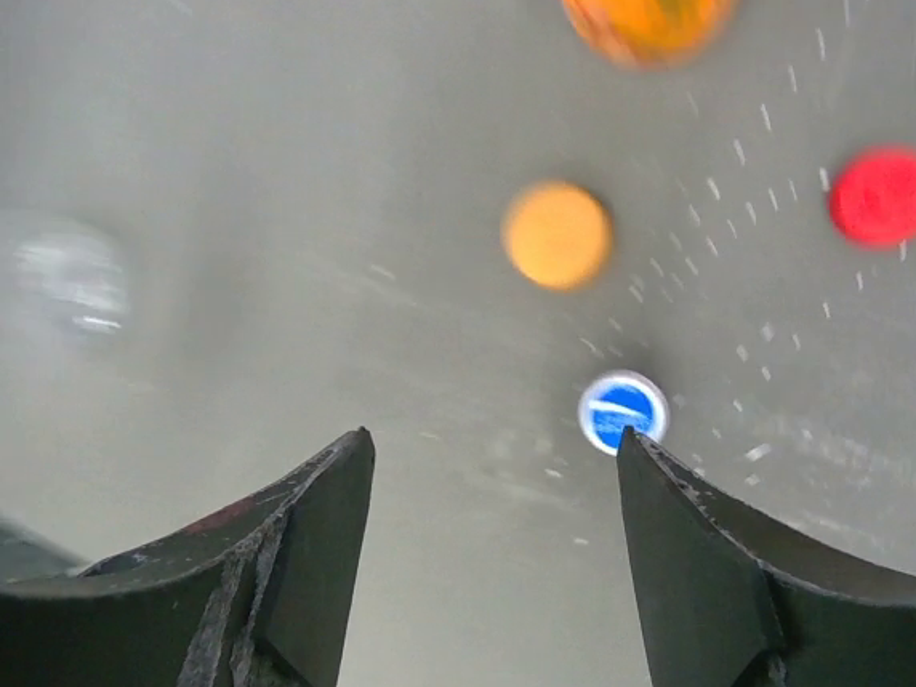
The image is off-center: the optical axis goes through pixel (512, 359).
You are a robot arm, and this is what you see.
**Where does the blue-white label lie, in cm, relative to the point between the gripper's closed fingertips? Use camera axes x right, y down, z forward.**
(4.4, -0.4, 8.8)

**Give the short orange bottle's coordinates in the camera frame, in cm, with axes x right, y down, z forward.**
(4.0, -10.9, 19.8)

